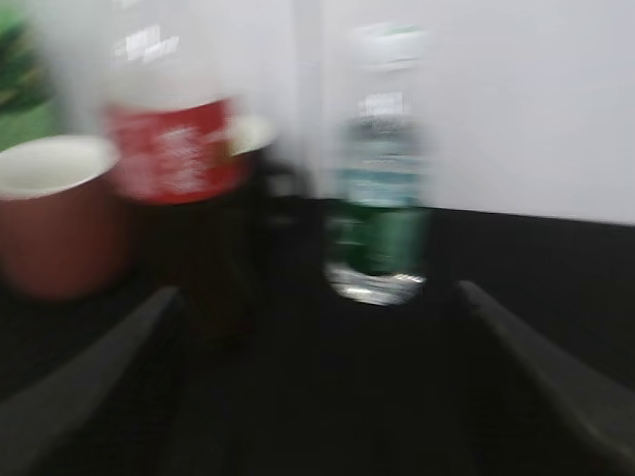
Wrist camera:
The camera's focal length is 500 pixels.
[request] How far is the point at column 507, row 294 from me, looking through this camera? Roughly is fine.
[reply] ~42 cm
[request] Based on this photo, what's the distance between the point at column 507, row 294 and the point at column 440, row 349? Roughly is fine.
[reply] ~9 cm
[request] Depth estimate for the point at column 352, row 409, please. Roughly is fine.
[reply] ~33 cm
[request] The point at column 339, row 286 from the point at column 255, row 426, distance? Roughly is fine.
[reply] ~15 cm
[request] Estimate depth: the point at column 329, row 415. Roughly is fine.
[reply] ~33 cm
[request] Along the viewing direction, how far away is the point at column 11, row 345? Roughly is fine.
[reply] ~39 cm
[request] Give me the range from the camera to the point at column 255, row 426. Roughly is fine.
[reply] ~32 cm
